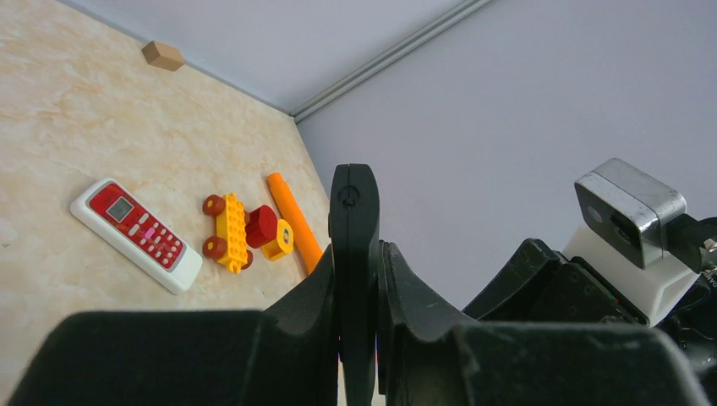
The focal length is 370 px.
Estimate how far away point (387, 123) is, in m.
0.913
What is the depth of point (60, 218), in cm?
31.4
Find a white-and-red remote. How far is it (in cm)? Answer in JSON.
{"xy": [106, 207], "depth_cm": 33.8}
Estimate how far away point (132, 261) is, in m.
0.354
